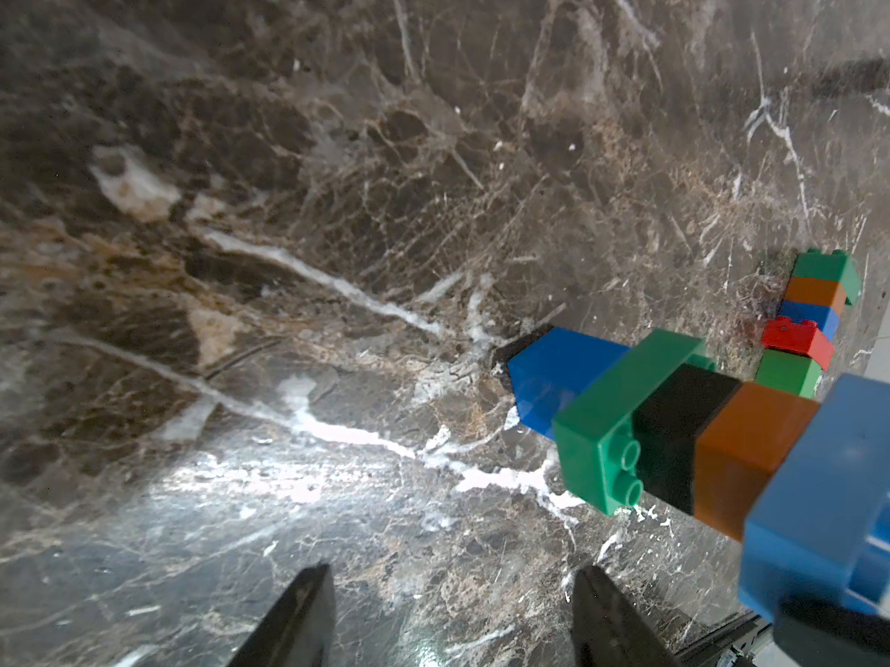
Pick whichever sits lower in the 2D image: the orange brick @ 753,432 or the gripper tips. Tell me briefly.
The gripper tips are lower in the 2D image.
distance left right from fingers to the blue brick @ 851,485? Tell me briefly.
Best guess: 0.092 meters to the right.
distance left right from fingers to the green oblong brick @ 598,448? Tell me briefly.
Best guess: 0.046 meters to the right.
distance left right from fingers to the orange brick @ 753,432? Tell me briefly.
Best guess: 0.084 meters to the right.
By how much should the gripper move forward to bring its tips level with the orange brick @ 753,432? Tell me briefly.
0.035 meters forward.
